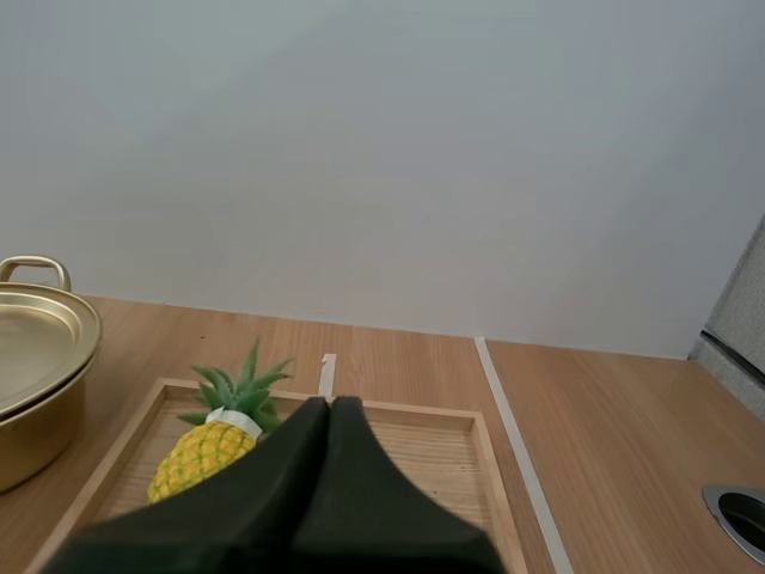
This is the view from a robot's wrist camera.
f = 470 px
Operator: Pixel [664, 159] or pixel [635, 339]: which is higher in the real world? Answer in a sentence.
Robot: Pixel [664, 159] is higher.
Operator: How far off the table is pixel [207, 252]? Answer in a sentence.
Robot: It's 0.067 meters up.
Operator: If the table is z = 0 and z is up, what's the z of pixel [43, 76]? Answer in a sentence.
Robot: It's 0.216 meters up.
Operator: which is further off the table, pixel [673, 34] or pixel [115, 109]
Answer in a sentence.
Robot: It's pixel [673, 34].
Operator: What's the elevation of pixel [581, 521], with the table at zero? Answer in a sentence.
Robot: It's 0.000 meters up.
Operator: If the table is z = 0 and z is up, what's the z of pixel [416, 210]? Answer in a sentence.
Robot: Its height is 0.139 meters.
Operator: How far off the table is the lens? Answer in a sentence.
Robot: The camera is at 0.272 meters.
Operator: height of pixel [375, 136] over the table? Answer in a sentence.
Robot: Its height is 0.205 meters.
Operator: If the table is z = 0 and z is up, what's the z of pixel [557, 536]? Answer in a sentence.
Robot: It's 0.000 meters up.
